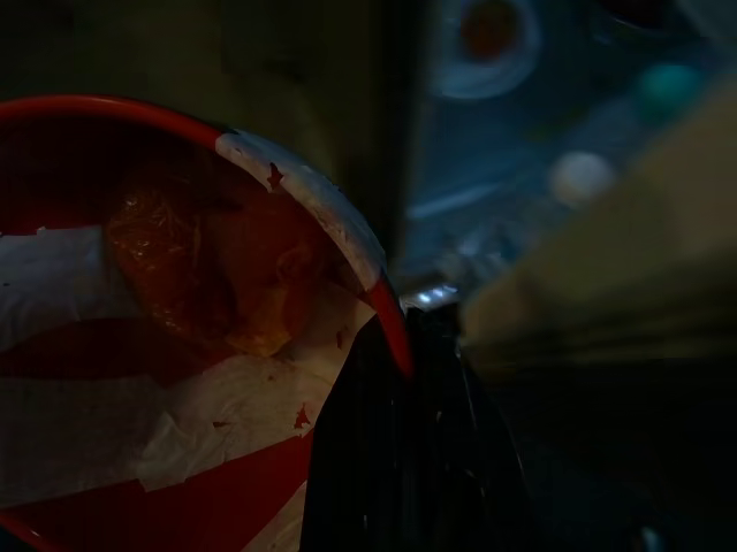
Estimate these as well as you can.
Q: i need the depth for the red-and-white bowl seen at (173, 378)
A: 14.6 centimetres from the camera.
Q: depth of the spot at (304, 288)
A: It's about 12.2 centimetres away.
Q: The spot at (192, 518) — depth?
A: 13.6 centimetres from the camera.
